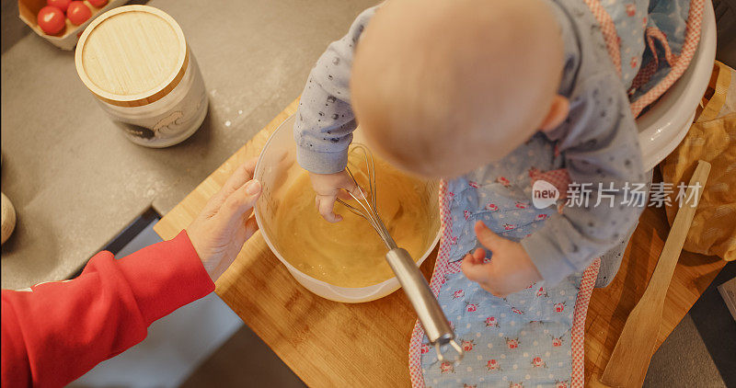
The z-distance from the camera to the white ceramic jar is 78.4 cm.
Ranking the glass mixing bowl and pixel (x=216, y=108) by depth, the farther comes out as pixel (x=216, y=108).
The distance from the camera to the metal whisk is 62.0 cm.
Comparing pixel (x=601, y=192) and pixel (x=164, y=55), the more distant object is pixel (x=164, y=55).
Pixel (x=101, y=59) sits 78.4 cm from the camera.
